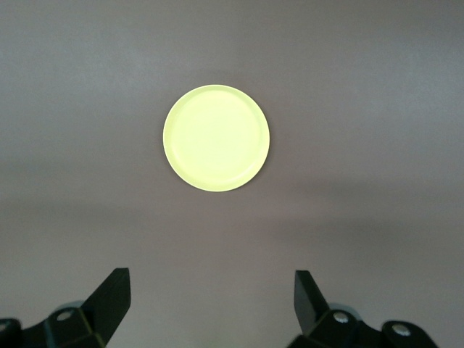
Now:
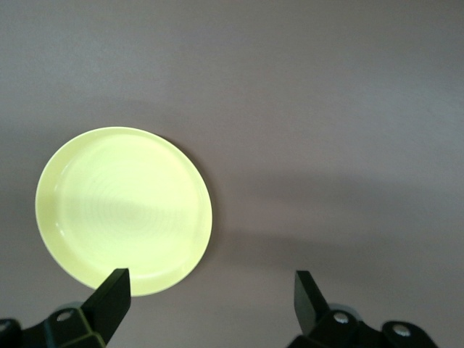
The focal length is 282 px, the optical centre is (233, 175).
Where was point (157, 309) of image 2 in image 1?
[234, 203]
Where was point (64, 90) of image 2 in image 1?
[176, 66]
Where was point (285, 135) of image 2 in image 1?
[311, 86]
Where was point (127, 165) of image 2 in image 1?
[215, 110]
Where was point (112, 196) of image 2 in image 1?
[206, 130]
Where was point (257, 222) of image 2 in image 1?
[295, 142]
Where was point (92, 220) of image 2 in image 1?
[194, 146]
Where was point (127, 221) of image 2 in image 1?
[216, 145]
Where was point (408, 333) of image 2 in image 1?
on the gripper
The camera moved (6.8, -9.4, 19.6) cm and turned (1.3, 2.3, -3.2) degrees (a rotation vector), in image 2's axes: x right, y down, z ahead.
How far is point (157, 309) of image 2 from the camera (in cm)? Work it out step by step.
Same point in image 1: (234, 203)
Lens distortion: small
With the camera's turn undone = (234, 203) rotated by (-1.3, -2.3, 3.2) degrees = (221, 209)
Parallax in y = 209 − 309 = -100 px
Pixels from centre = 209 − 175 = 34 px
Depth = (focal length × move down − pixels from centre × move ahead) / parallax = (282 × (-9.4) − 34 × 19.6) / (-100) = (-2650.8 − 666.4) / (-100) = -3317.2 / (-100) = 33.2 cm
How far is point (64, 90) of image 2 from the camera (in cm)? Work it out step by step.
Same point in image 1: (176, 66)
Lens distortion: small
With the camera's turn undone = (176, 66) rotated by (-1.3, -2.3, 3.2) degrees = (171, 69)
Parallax in x = 171 − 64 = 107 px
Pixels from centre = 171 − 233 = -62 px
Depth = (focal length × move right − pixels from centre × move ahead) / parallax = (282 × 6.8 − (-62) × 19.6) / 107 = (1917.6 − (-1215.2)) / 107 = 3132.8 / 107 = 29.3 cm
